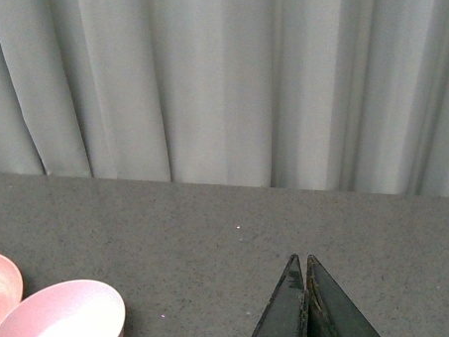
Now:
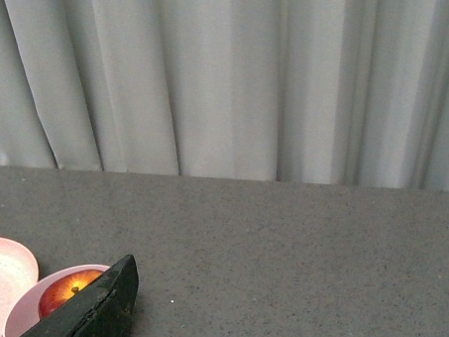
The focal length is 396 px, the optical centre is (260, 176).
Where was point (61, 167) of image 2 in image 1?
[50, 173]
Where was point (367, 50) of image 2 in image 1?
[363, 53]
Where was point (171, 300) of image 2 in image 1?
[162, 315]
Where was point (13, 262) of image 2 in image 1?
out of view
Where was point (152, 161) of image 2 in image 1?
[143, 166]
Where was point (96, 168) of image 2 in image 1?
[86, 175]
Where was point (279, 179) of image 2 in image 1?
[273, 185]
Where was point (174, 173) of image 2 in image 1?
[166, 180]
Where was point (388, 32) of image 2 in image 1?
[384, 35]
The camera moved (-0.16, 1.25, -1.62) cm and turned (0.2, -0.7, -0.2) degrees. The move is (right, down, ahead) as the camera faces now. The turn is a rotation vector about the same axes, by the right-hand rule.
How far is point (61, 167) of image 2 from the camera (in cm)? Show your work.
Match in image 1: (50, 173)
Lens distortion: small
Without the rotation = (50, 173) rotated by (-0.2, 0.7, 0.2) degrees = (56, 174)
Parallax in y = 174 - 167 = 7 px, too small to triangulate
Depth: about 71.8 cm
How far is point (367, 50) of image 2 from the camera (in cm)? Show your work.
Match in image 1: (363, 53)
Lens distortion: small
Without the rotation = (363, 53) rotated by (-0.2, 0.7, 0.2) degrees = (368, 54)
Parallax in y = 54 - 50 = 4 px, too small to triangulate
Depth: about 60.9 cm
